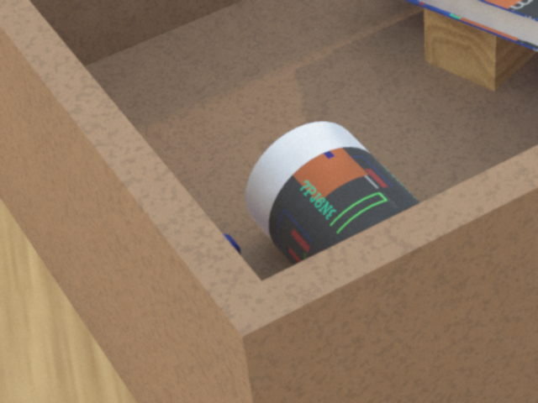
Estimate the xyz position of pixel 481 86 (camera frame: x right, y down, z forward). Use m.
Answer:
(0.079, -0.042, 0.511)

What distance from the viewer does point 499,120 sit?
0.497m

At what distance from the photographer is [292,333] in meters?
0.289

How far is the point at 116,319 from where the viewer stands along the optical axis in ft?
1.297

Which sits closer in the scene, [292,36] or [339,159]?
[339,159]

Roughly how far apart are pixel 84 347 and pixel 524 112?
0.180 meters

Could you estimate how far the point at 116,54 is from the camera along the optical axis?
54.5 centimetres

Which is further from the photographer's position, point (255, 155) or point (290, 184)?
point (255, 155)

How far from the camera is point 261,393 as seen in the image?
295 mm

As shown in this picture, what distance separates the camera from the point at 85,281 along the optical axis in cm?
41.4

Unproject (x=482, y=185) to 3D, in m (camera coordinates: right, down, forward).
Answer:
(0.047, -0.003, 0.306)

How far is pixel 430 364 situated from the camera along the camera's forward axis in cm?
32.4

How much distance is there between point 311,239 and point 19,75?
4.02 inches

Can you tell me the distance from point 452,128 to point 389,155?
0.026 m

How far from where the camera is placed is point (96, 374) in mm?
433

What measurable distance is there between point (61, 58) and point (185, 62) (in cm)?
18.6

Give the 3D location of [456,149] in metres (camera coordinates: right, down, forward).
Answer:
(0.066, -0.019, 0.488)

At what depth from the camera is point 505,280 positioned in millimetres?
319

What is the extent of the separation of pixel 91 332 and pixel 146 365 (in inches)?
2.52

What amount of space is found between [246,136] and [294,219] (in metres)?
0.087

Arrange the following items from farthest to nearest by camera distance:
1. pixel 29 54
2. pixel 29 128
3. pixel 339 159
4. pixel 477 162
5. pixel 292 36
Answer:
pixel 292 36
pixel 477 162
pixel 339 159
pixel 29 128
pixel 29 54

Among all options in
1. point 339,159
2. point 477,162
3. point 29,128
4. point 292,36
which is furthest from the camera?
point 292,36
